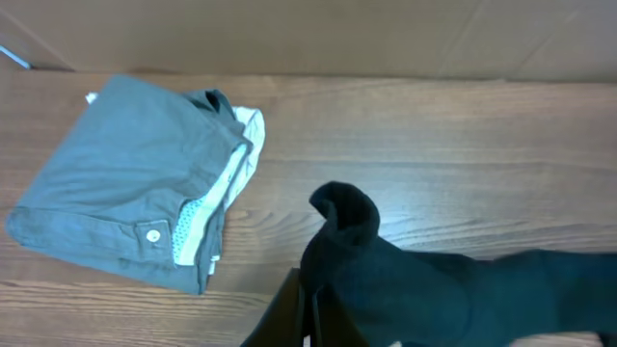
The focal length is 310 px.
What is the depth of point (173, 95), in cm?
44.9
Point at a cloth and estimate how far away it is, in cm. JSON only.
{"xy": [138, 162], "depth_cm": 43.8}
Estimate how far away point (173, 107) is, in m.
0.446
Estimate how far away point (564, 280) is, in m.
0.413
